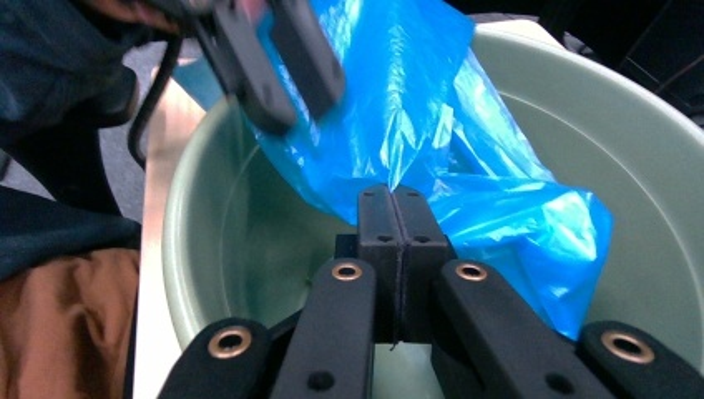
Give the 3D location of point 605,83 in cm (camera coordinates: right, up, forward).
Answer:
(12.3, 5.6, 17.4)

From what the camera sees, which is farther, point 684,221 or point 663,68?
point 663,68

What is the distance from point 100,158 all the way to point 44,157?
52 millimetres

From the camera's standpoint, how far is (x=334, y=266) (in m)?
0.07

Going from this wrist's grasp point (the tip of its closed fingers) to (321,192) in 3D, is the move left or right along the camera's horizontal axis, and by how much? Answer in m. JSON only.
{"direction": "left", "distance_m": 0.021}

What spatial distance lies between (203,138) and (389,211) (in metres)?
0.09

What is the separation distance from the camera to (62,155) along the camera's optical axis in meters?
0.40

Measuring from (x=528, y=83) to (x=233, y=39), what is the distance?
0.16m

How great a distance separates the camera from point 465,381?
63 millimetres

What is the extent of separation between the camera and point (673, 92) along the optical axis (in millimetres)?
1221

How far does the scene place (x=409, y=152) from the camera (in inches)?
5.30

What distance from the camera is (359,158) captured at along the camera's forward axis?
139 millimetres

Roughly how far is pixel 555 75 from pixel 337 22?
11.7cm

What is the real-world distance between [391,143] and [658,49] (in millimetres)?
1487

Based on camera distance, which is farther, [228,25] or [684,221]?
[684,221]

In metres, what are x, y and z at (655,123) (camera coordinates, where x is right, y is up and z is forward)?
(0.137, 0.034, 0.162)

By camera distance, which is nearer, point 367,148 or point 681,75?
point 367,148

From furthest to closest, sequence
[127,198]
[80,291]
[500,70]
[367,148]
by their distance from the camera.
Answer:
[127,198] → [80,291] → [500,70] → [367,148]

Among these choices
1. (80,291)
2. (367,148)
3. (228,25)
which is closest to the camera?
(228,25)

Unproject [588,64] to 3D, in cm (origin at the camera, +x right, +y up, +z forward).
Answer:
(11.7, 6.7, 17.7)

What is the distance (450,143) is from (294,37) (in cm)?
8.1

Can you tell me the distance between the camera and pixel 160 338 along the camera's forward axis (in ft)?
0.93

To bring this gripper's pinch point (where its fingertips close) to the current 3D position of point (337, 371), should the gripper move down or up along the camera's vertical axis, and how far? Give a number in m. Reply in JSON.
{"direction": "down", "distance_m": 0.017}

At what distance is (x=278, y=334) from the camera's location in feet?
0.21

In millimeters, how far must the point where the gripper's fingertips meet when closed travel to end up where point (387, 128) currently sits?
42

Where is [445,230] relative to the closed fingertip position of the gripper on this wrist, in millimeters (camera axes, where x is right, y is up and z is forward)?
(21, -3, 1)

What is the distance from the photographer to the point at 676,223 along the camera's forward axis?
6.14 inches
